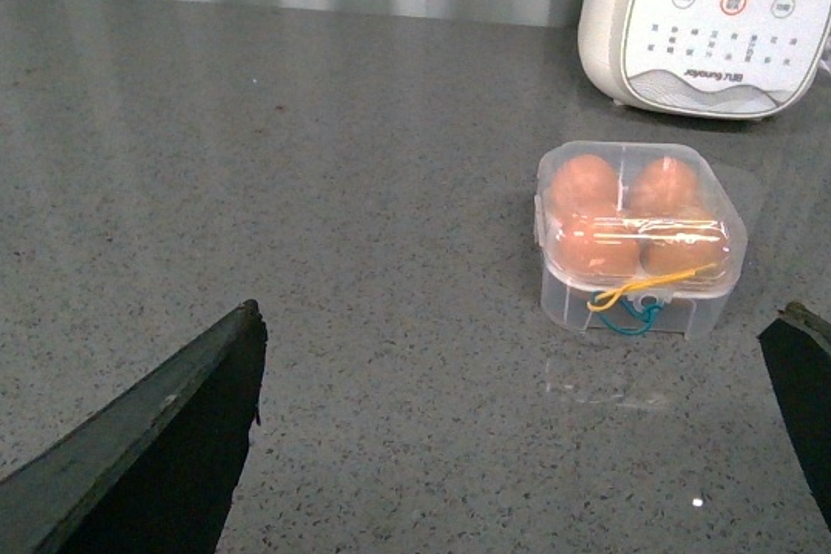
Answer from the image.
Jaw opening for the box at (x=638, y=229)? No need to be exact.
Answer: 0.10 meters
What's the camera's distance to the box at (x=638, y=229)? No need to be exact.
Answer: 0.30 meters
Q: distance between the egg at (x=666, y=187) and the box at (x=638, y=229)? No need to be exact.
Answer: 0.05 meters
